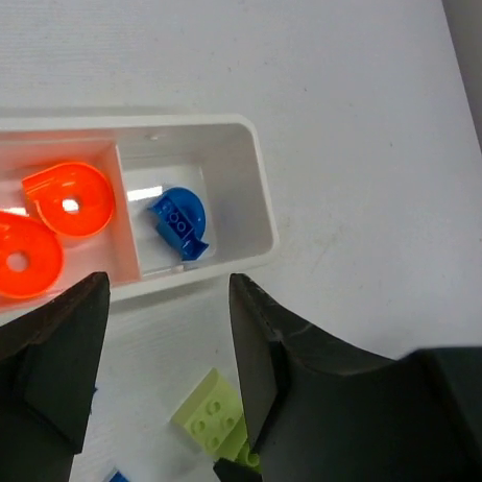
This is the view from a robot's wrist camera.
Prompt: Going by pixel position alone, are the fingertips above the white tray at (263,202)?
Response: no

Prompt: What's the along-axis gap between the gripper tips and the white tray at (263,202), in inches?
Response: 4.1

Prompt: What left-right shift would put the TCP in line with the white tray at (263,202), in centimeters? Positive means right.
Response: 5.4

